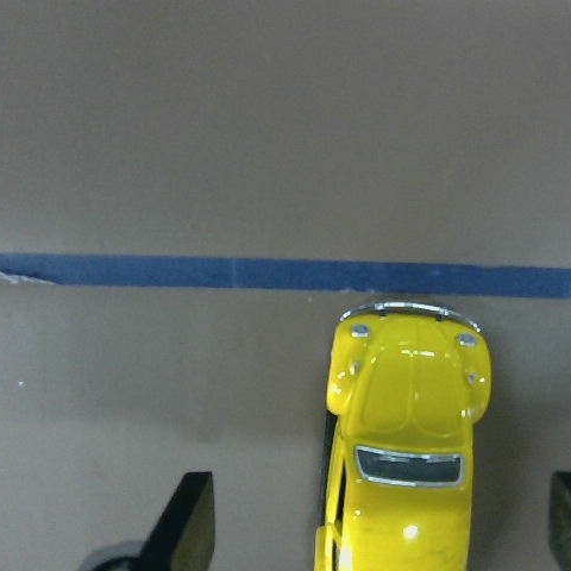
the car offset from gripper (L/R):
Right: 0.8 cm
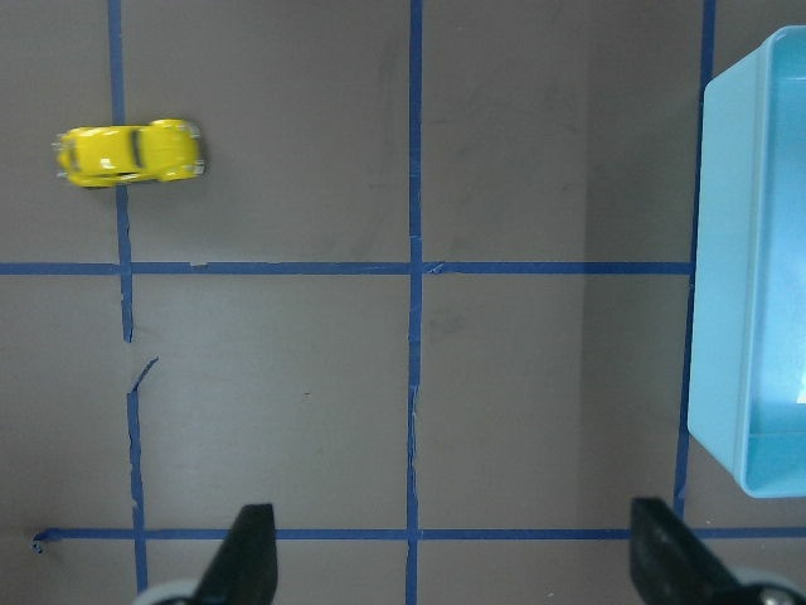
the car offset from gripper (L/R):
Left: 25.4 cm
